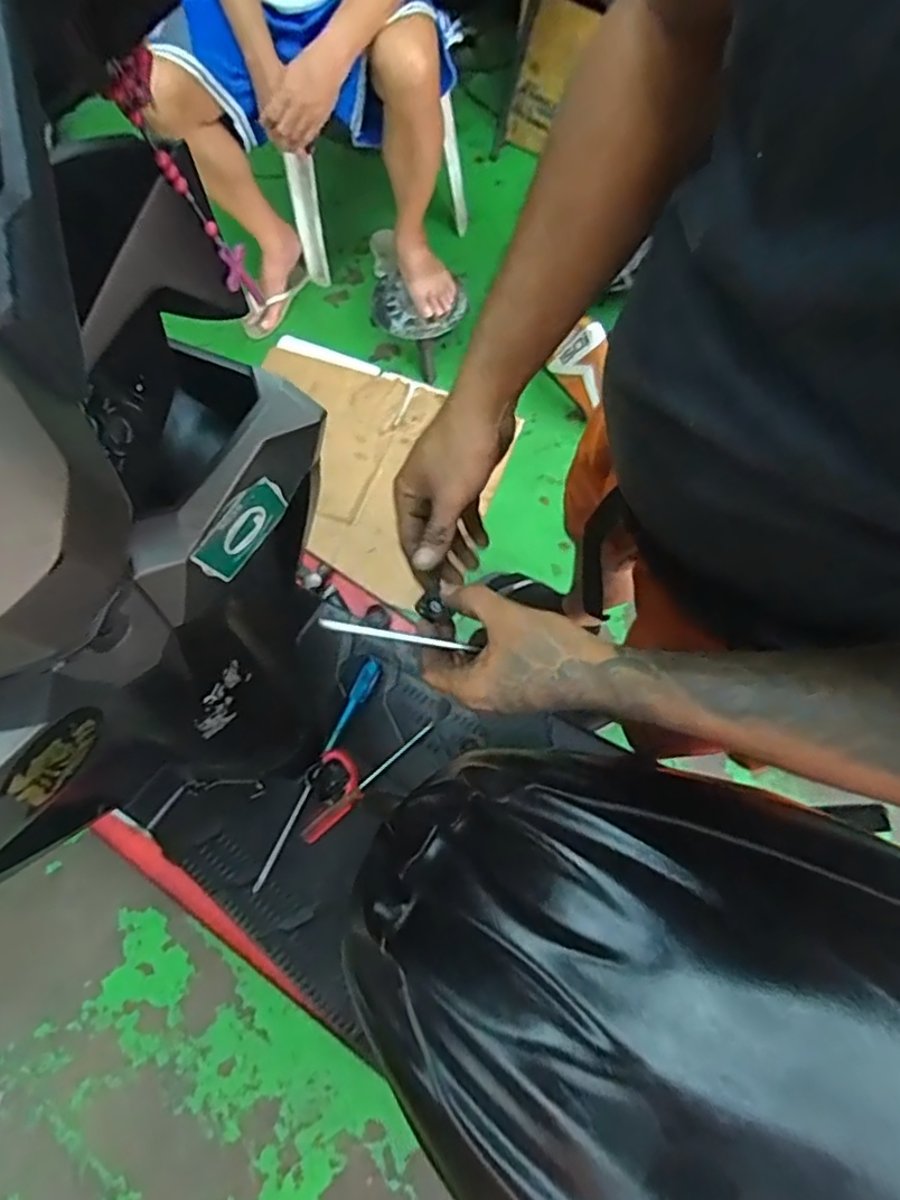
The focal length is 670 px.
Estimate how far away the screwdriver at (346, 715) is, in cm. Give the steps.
Edges: (376, 660), (261, 889)
Real size across the view: about 31.1 cm
Size in the image = sqrt((376 - 261)^2 + (889 - 660)^2) = 256 px
Depth = focal length * real size / size in the image = 670 * 31.1 / 256 = 81.4 cm
